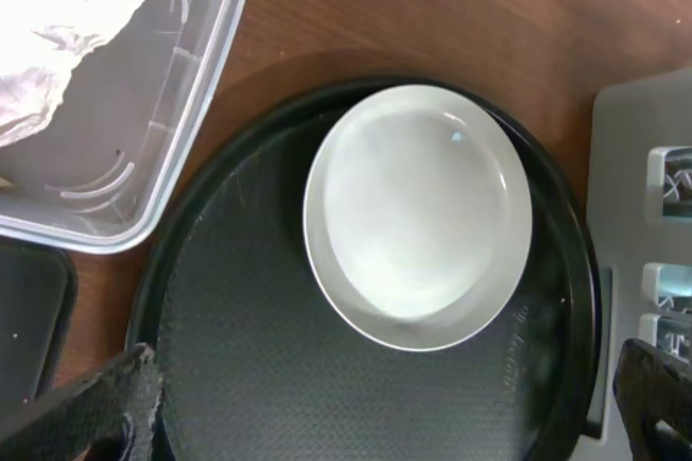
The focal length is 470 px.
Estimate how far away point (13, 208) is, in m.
0.21
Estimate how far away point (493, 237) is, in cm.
38.0
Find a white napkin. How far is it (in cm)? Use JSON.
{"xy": [31, 7], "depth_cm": 22.4}
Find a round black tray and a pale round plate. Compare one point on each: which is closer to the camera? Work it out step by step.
Round black tray: pixel (286, 389), depth ≈ 30.0 cm
Pale round plate: pixel (418, 208), depth ≈ 35.2 cm
Comparison: 30.0 < 35.2
Answer: round black tray
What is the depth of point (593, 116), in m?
0.46
